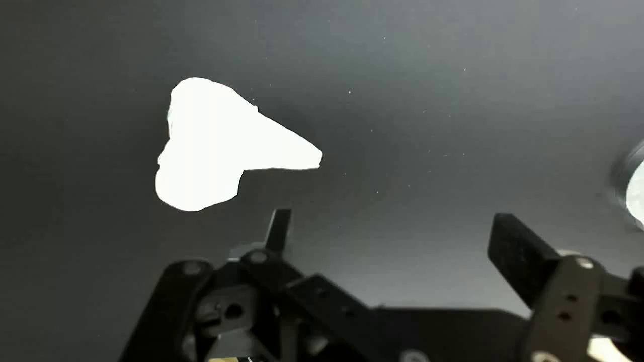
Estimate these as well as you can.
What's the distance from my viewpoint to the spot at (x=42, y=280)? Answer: 23.0 inches
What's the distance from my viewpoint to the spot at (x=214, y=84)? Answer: 17.3 inches
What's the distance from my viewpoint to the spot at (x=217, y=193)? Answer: 20.4 inches
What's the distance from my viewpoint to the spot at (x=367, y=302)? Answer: 25.1 inches
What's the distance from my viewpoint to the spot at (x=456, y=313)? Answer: 3.7 inches
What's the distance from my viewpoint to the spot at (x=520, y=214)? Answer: 22.2 inches
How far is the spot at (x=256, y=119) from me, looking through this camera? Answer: 18.4 inches
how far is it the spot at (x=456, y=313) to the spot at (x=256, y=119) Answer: 16.0 inches
